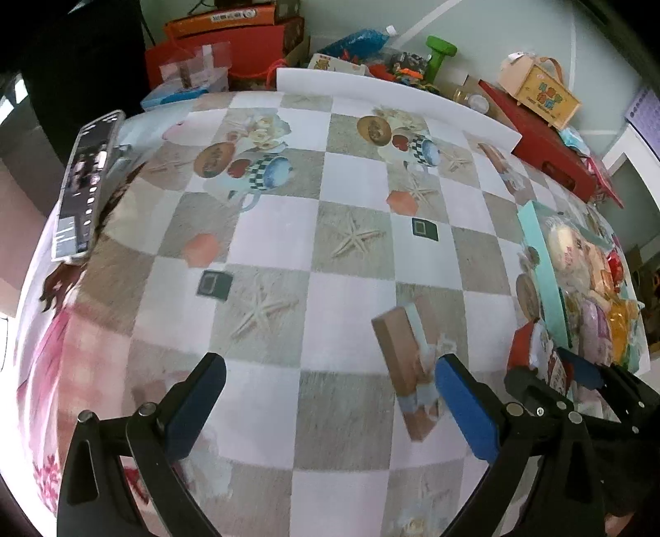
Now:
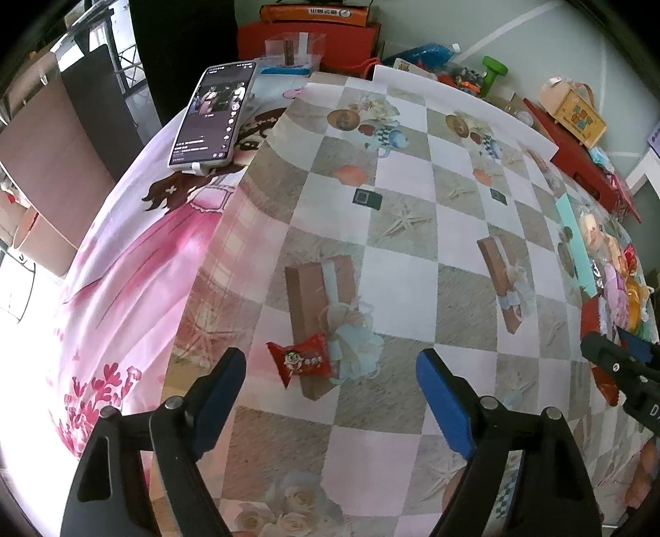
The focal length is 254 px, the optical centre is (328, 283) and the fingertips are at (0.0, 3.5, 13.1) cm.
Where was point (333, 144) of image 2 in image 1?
[191, 204]
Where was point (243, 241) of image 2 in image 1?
[90, 370]
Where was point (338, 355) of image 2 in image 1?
[192, 474]
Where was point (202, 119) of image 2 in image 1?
[72, 200]
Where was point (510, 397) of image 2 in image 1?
[412, 509]
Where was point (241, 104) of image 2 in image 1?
[101, 173]
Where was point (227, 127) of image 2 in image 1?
[87, 209]
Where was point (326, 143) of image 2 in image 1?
[183, 203]
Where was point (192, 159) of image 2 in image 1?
[67, 251]
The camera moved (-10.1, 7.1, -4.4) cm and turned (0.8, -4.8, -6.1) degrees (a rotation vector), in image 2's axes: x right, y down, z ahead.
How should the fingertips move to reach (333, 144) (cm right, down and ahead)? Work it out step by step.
Same point in image 1: (191, 204)
Lens distortion: too large to triangulate
Depth by eye ≈ 24.3 cm
Right of the camera ≈ 0.6 cm
Down from the camera ≈ -14.9 cm
From the fingertips = (right, down, depth) − fingertips = (0.6, -14.9, 24.3) − (0.0, 3.5, 13.1) = (0.6, -18.4, 11.2) cm
Is that point where the fingertips would close? no
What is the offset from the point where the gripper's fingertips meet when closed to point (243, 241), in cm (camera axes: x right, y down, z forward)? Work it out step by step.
Same point in image 1: (90, 370)
Lens distortion: too large to triangulate
Depth by eye ≈ 16.6 cm
Right of the camera ≈ -5.9 cm
Down from the camera ≈ -2.9 cm
From the fingertips = (right, down, depth) − fingertips = (-5.9, -2.9, 16.6) − (0.0, 3.5, 13.1) = (-5.9, -6.4, 3.5) cm
Is that point where the fingertips would close? no
